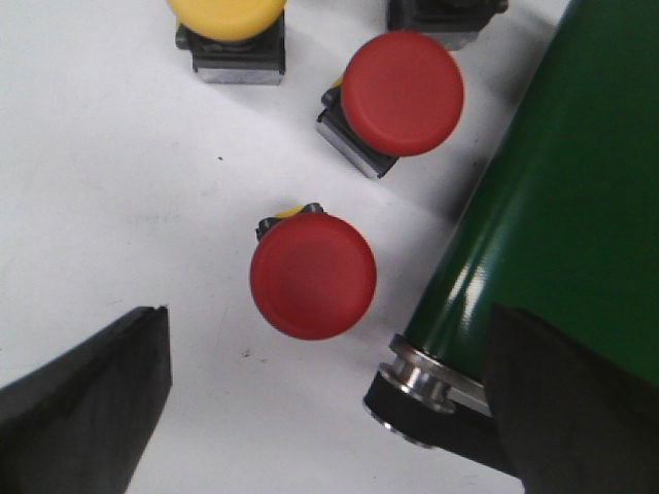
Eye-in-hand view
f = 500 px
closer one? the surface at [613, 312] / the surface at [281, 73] surface at [613, 312]
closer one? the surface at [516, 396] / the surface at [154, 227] surface at [516, 396]
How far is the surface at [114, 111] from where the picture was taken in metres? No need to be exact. 0.22
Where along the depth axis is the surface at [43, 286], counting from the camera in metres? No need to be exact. 0.21
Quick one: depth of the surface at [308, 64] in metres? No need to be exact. 0.23
